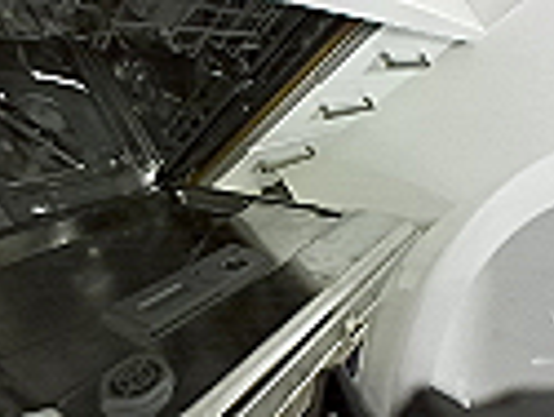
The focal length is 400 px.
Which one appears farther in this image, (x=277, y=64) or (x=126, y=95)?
(x=126, y=95)

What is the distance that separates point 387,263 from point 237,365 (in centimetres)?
23.8

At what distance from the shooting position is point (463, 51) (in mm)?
971

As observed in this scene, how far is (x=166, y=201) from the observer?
928 mm

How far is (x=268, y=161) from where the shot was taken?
1.033 metres

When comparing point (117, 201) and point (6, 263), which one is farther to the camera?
point (117, 201)

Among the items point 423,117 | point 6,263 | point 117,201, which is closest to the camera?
point 6,263

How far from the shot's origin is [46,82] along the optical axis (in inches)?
38.50

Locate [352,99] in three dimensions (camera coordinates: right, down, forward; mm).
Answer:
(183, -263, 965)

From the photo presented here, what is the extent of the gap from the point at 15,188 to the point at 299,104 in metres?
0.606

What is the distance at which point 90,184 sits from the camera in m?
0.940

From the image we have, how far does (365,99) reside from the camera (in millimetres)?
1018

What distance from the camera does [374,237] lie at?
0.548m

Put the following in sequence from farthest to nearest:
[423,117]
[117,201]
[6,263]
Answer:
[423,117]
[117,201]
[6,263]

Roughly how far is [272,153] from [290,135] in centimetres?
8.3

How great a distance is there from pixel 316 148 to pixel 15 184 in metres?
0.780

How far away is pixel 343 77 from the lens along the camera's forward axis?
0.786 m

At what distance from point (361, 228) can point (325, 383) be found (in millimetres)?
463

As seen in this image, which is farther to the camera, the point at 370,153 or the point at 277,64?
the point at 370,153

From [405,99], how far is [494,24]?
0.262m

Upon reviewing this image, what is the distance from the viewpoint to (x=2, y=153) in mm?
862

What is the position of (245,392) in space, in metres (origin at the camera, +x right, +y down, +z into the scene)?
(-0.023, 0.140, 0.307)

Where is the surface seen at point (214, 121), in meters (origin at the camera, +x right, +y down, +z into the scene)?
(-0.133, -0.187, 0.875)
